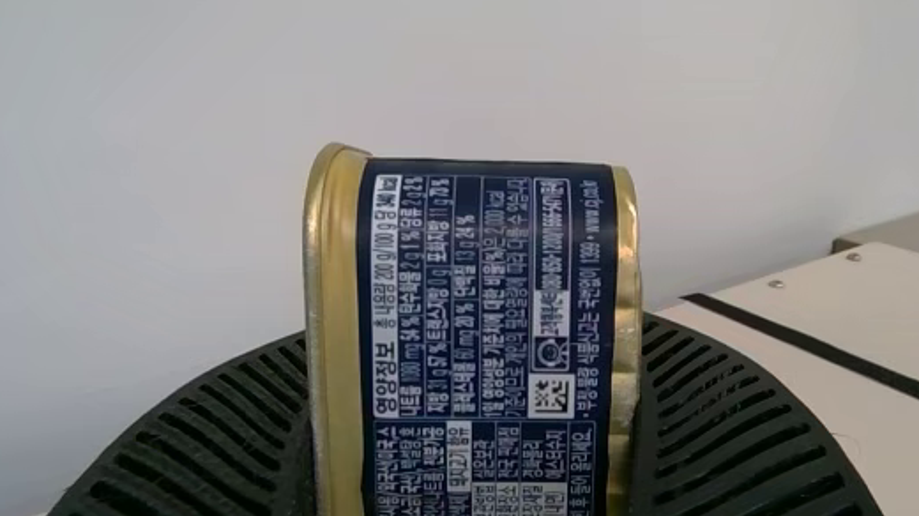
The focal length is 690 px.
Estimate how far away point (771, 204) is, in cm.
67.4
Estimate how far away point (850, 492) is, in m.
0.085
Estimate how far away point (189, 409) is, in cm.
9.9
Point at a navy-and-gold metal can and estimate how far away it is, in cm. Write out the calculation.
Location: (476, 297)
Opposite edges: (313, 425), (633, 410)
Apparent size = √((633 - 313)² + (425 - 410)²) = 320 px
True size ≈ 4.6 cm
Depth = focal length · true size / apparent size = 690 · 4.6 / 320 = 9.9 cm
